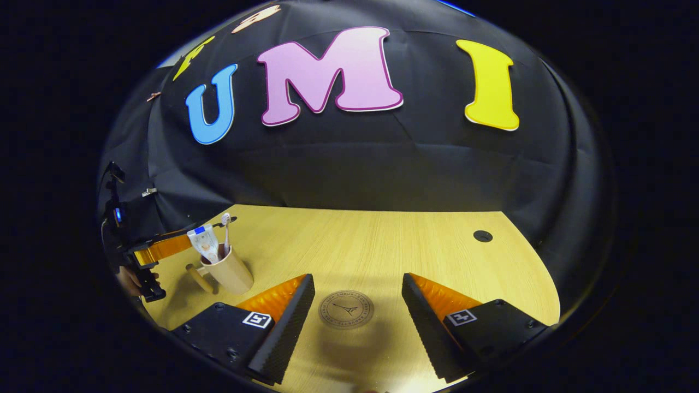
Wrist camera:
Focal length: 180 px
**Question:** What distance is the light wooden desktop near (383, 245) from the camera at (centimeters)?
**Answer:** 39.4 centimeters.

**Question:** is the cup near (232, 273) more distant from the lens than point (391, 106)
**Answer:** No.

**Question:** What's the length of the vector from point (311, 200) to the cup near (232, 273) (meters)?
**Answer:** 0.377 meters.

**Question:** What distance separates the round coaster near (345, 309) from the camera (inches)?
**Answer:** 9.5 inches.

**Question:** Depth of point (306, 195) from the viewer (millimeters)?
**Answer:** 565 millimeters.

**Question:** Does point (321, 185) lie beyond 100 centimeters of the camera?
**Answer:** No.

